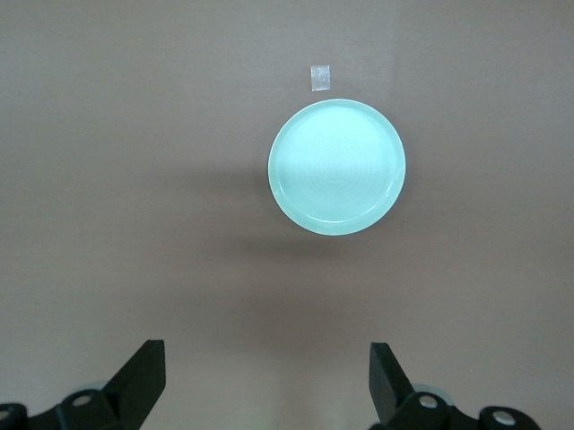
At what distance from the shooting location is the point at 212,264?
1.736 ft

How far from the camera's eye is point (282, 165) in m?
0.481

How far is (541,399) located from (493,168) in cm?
41.1

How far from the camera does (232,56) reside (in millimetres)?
446

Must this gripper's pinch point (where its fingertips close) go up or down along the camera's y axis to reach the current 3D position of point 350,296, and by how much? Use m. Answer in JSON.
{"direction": "down", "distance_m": 0.059}

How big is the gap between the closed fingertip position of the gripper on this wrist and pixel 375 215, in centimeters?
35.5

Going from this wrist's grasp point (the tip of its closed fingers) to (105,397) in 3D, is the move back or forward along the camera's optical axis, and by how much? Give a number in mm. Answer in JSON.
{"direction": "back", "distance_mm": 54}

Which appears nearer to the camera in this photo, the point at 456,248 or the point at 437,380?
the point at 456,248

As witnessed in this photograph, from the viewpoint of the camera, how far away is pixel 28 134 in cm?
48.1

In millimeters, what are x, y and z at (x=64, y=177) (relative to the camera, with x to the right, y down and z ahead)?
(-325, -59, 497)

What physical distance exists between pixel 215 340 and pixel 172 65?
418 millimetres

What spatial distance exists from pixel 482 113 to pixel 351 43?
0.197 m

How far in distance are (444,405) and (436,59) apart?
448 millimetres

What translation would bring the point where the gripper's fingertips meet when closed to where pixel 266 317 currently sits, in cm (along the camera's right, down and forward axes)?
(-2.6, 9.5, 38.8)

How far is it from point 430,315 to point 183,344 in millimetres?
401

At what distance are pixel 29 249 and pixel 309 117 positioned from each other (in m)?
0.470

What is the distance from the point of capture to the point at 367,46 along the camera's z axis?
17.25 inches

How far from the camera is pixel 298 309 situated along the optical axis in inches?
21.52

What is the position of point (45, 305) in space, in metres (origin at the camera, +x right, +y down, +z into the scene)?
(-0.396, 0.141, 0.558)

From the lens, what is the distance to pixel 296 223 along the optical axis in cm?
50.7

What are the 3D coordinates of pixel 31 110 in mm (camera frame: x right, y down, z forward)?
(-353, -148, 471)

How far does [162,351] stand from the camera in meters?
0.150

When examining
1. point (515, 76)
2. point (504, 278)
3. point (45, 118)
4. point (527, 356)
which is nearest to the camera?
point (515, 76)

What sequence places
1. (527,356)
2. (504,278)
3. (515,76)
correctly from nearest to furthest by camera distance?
(515,76)
(504,278)
(527,356)

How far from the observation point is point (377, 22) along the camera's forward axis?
0.430 metres

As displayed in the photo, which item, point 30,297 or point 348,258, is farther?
point 30,297

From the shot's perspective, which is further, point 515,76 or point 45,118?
point 45,118
